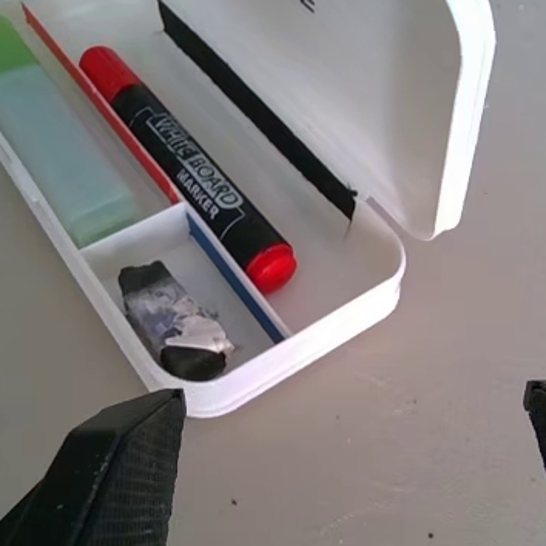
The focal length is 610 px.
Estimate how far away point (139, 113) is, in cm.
21.4
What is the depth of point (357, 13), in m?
0.16
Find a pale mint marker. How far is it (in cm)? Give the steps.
Location: (93, 201)
Edge pixels: (11, 145), (69, 106)
Size in the image = sqrt((69 - 11)**2 + (145 - 106)**2) = 70 px
Actual size ~ 2.5 cm
Depth = focal length * actual size / size in the image = 610 * 2.5 / 70 = 21.8 cm
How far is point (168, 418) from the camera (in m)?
0.10
